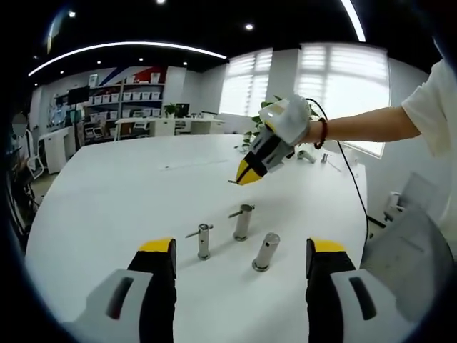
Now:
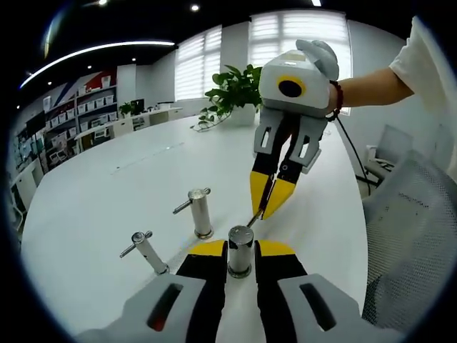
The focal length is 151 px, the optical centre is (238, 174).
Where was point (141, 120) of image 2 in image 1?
[183, 123]
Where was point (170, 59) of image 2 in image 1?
[220, 72]
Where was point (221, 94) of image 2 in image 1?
hidden
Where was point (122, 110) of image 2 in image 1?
[166, 109]
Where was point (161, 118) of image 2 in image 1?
[202, 126]
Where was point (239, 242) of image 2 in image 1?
[270, 242]
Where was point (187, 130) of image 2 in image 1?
[231, 149]
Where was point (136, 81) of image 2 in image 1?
[184, 84]
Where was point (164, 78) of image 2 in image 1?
[212, 88]
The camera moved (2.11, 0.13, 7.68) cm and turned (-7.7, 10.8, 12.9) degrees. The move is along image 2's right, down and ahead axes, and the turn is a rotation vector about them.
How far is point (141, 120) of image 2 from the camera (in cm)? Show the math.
Match in image 1: (183, 123)
Lens distortion: too large to triangulate
Depth ≈ 344.8 cm
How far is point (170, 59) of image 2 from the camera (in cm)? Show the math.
Match in image 1: (220, 72)
Lens distortion: too large to triangulate
Depth ≈ 321.4 cm
